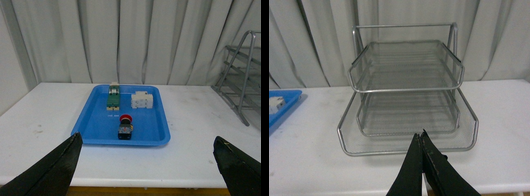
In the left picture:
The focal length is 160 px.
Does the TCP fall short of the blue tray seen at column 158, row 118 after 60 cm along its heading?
no

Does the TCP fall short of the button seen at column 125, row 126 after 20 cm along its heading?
yes

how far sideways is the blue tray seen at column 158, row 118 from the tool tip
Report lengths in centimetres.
right 8.3 cm

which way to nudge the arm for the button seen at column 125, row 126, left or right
left

